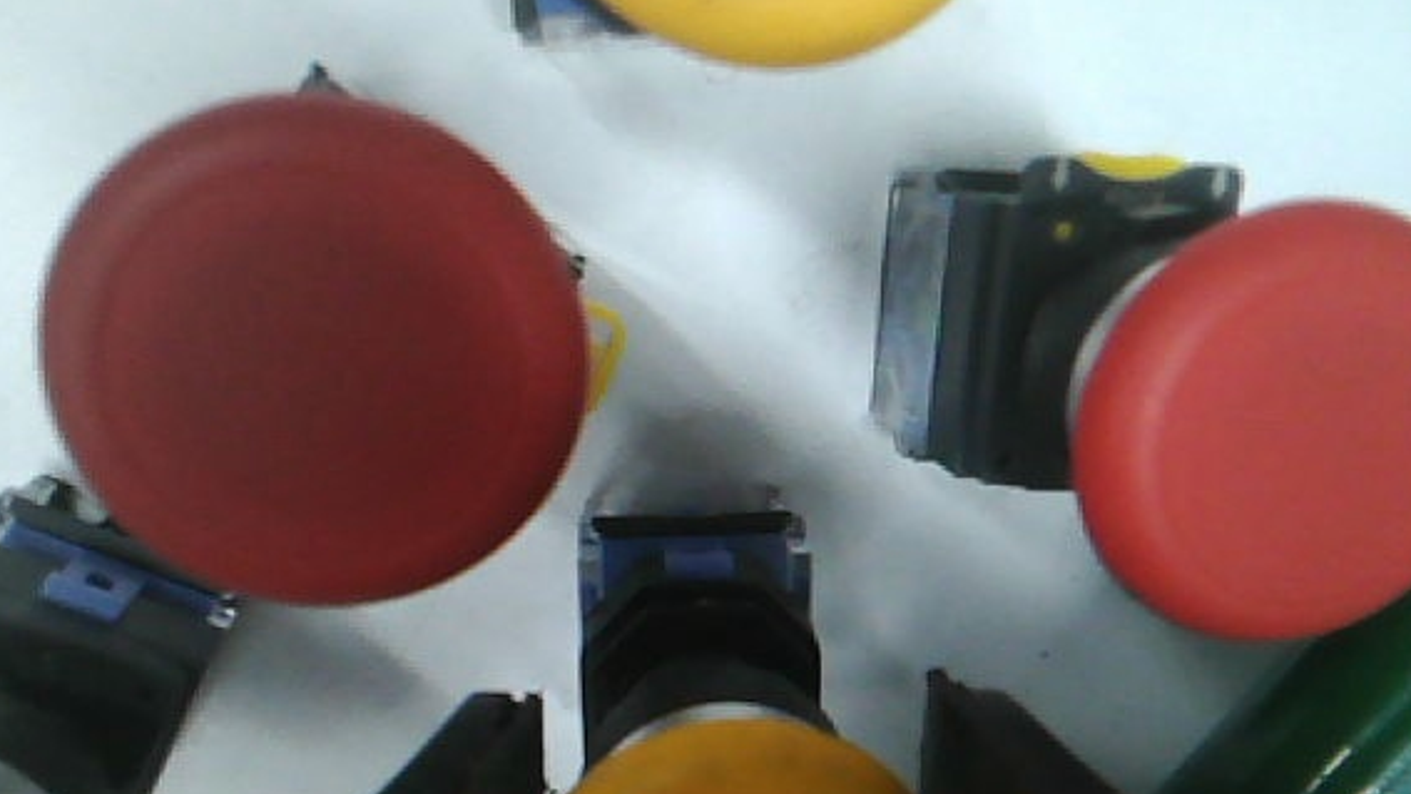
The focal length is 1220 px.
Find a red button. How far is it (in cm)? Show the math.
Pixel: (314, 337)
Edges: (43, 348), (586, 348)
Apparent size = 586 - 43 = 543 px
Actual size ≈ 3.7 cm
Depth = focal length × actual size / apparent size = 1220 × 3.7 / 543 = 8.3 cm
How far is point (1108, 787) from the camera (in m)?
0.10
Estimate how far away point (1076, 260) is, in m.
0.13
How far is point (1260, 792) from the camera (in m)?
0.13
